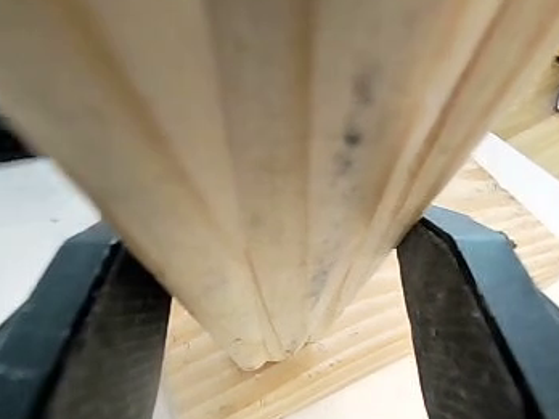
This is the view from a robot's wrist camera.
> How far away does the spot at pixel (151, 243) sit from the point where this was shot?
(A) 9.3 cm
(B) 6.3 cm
(B)
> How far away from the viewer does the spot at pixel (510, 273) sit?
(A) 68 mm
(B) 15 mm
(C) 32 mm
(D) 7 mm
(A)
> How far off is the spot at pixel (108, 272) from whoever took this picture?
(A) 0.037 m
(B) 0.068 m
(B)
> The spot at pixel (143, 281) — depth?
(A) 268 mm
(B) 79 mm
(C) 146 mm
(B)
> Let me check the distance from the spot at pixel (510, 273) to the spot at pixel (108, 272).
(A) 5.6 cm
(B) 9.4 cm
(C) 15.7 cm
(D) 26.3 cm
(A)
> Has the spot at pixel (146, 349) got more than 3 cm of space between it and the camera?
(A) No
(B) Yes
(B)
